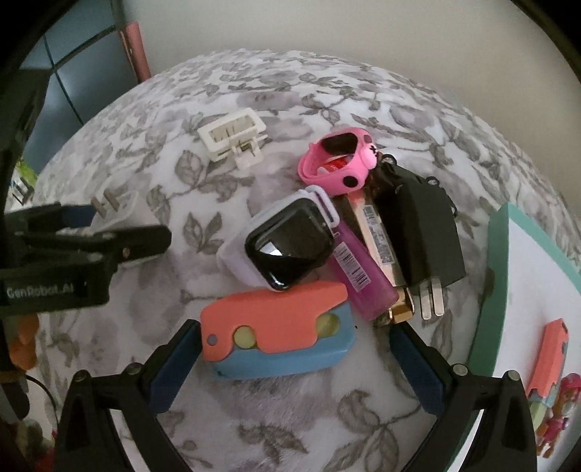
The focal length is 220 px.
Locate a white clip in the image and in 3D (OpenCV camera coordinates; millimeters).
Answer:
[234,136], at (-46, -92, 151)

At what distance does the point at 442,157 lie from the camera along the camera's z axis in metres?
0.171

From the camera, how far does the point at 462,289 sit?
0.379 ft

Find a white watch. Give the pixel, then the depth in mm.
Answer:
[288,251], 93 mm

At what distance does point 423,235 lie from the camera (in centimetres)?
9.1

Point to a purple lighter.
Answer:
[357, 276]

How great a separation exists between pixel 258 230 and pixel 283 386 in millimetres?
77

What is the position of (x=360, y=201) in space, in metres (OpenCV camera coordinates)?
(0.038, -0.031, 0.123)

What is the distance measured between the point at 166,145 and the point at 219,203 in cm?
12.8

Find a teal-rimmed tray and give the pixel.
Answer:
[495, 261]

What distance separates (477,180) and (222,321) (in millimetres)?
248

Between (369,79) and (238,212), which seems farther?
(369,79)

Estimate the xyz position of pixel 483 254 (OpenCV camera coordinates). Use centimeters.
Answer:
(14.4, -0.1, 12.5)

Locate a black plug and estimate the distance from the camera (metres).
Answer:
(423, 236), 0.090 metres

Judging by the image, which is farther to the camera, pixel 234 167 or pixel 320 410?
pixel 234 167

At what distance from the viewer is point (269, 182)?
15.7 cm

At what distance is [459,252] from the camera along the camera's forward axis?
0.292 ft

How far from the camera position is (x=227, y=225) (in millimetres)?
142

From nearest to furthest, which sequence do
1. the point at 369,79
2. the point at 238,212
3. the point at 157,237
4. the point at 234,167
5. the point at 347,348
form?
the point at 347,348 → the point at 157,237 → the point at 238,212 → the point at 234,167 → the point at 369,79

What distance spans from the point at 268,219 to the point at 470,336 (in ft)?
0.455

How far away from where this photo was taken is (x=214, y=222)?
0.471 feet

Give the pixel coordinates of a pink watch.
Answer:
(339, 165)

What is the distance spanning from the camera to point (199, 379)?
3.94 inches
